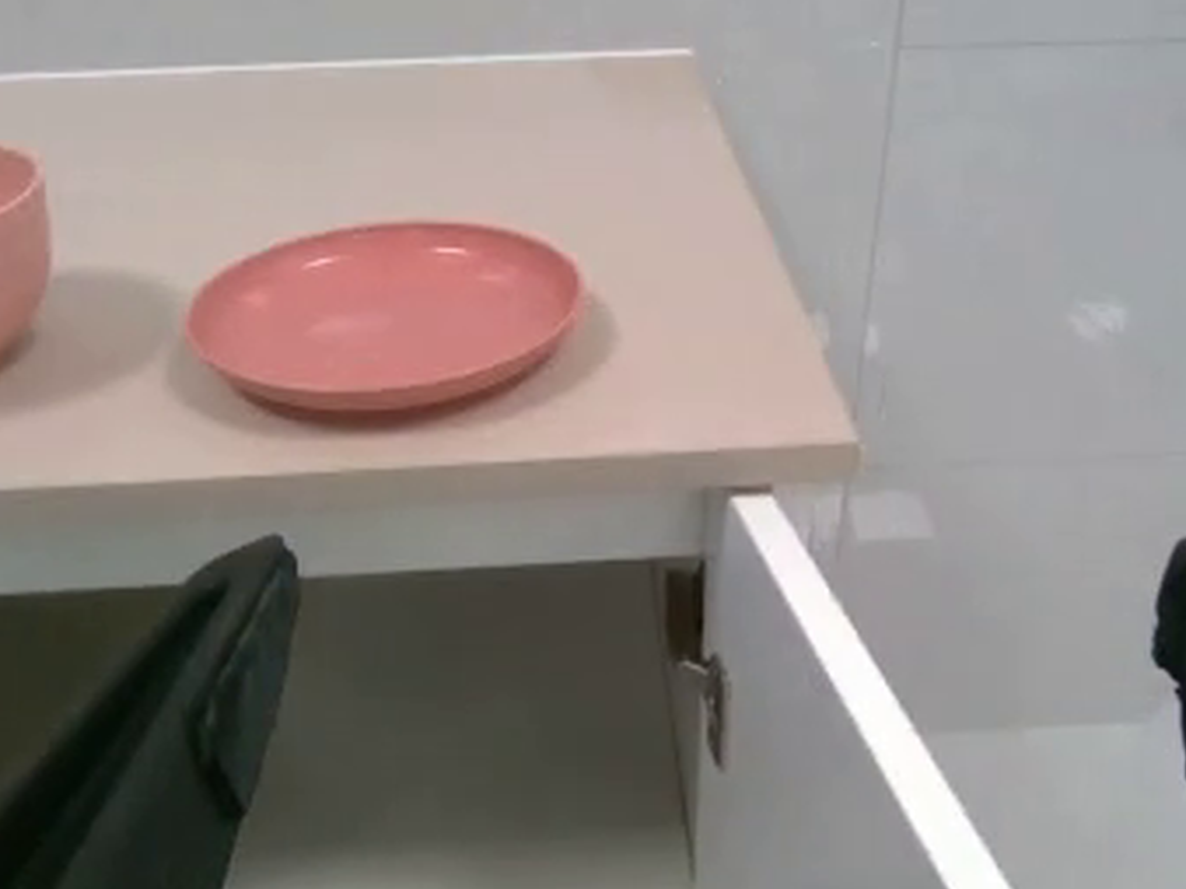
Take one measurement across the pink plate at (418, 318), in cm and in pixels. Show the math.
Real size ≈ 16.5 cm
Edges: (190, 318), (575, 318)
Apparent size = 575 - 190 = 385 px
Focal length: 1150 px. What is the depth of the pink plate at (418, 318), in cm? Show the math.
Depth = focal length · real size / apparent size = 1150 · 16.5 / 385 = 49.3 cm
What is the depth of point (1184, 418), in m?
1.17
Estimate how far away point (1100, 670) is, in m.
1.38
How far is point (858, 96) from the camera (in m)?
0.92
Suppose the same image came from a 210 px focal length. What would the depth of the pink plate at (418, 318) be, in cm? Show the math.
Depth = focal length · real size / apparent size = 210 · 16.5 / 385 = 9.0 cm
